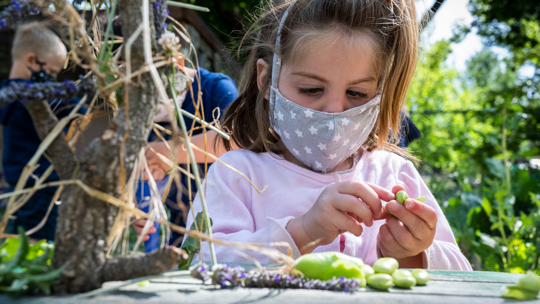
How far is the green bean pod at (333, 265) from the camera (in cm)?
64.1
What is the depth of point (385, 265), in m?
0.696
